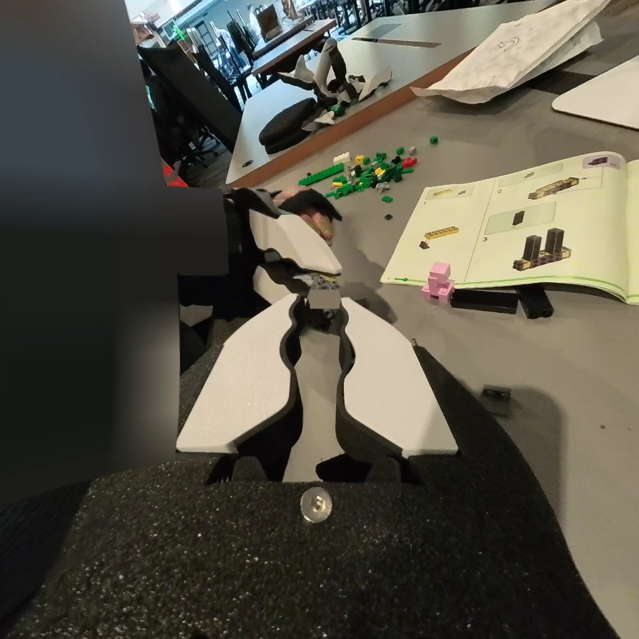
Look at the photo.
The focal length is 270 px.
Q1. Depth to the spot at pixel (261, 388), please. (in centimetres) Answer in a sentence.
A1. The spot at pixel (261, 388) is at a depth of 7.7 cm.

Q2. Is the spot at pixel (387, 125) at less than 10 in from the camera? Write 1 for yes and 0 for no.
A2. 0

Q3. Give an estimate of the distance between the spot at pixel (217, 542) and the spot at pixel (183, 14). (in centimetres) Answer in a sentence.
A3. The Euclidean distance from the spot at pixel (217, 542) to the spot at pixel (183, 14) measures 692.2 cm.

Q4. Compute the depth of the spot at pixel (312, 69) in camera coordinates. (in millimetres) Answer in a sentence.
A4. Relative to the camera, the spot at pixel (312, 69) sits at a depth of 1195 mm.

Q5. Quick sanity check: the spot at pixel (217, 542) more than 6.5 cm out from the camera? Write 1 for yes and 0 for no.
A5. 0

